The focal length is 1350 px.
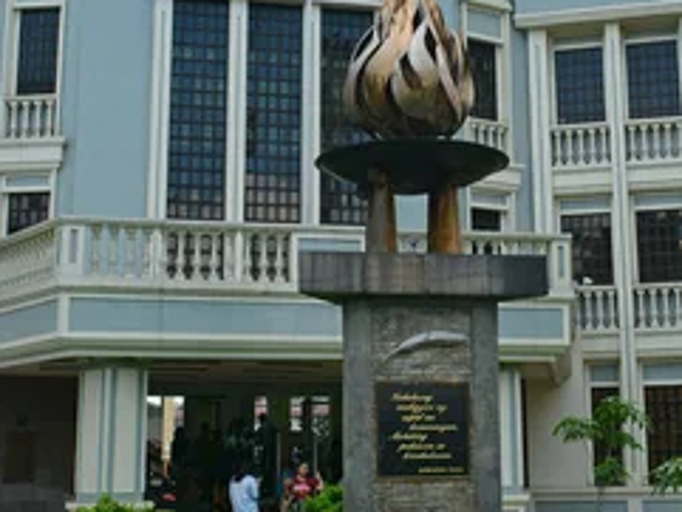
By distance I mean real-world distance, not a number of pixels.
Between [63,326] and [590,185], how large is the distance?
38.6ft

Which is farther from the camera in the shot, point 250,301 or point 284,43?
point 284,43

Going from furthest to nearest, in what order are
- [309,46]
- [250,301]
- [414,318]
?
[309,46] → [250,301] → [414,318]

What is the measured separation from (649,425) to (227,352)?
9977 mm

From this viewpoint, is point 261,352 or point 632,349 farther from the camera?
point 632,349

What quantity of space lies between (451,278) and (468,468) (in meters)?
1.82

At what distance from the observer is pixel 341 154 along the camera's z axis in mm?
13573

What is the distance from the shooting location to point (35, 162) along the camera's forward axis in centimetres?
2397

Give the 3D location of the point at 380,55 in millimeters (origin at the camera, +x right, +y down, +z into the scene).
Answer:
(399, -2026, 13482)

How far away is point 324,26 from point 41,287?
8.03 m

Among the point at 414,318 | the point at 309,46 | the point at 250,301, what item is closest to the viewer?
the point at 414,318

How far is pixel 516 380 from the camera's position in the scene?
22.0 metres

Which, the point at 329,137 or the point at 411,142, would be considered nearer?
the point at 411,142

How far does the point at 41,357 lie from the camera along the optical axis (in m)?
19.8

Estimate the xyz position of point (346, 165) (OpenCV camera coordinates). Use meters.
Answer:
(0.06, -0.93, 13.82)

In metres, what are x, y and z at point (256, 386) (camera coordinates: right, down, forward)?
(-1.57, 2.42, 25.71)

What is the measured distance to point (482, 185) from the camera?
25985 mm

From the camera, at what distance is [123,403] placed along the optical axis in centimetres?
1985

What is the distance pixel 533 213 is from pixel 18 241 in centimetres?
1054

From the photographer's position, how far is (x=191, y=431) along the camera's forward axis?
2822 centimetres

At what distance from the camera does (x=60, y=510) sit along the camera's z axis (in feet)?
80.5

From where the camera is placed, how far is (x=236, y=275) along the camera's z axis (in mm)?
19770

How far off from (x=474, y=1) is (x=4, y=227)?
32.2ft
